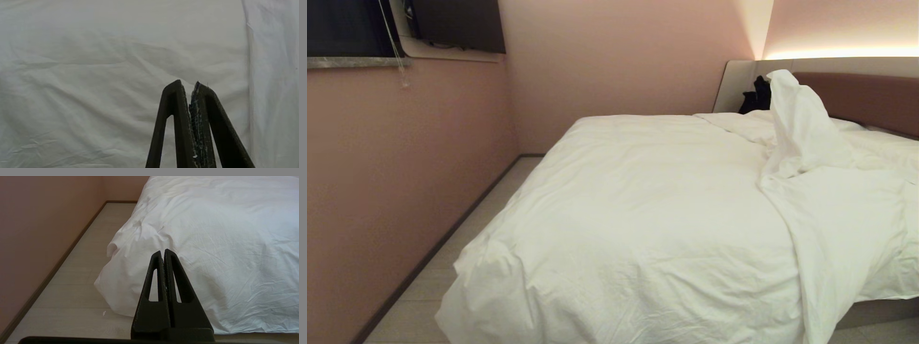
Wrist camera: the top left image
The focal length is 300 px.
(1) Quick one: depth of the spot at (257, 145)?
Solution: 47.7 cm
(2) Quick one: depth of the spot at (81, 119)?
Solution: 53.2 cm
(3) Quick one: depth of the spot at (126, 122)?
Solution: 53.3 cm
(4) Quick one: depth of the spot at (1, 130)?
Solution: 53.5 cm
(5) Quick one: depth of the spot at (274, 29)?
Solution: 50.2 cm
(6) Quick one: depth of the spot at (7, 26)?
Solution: 54.9 cm
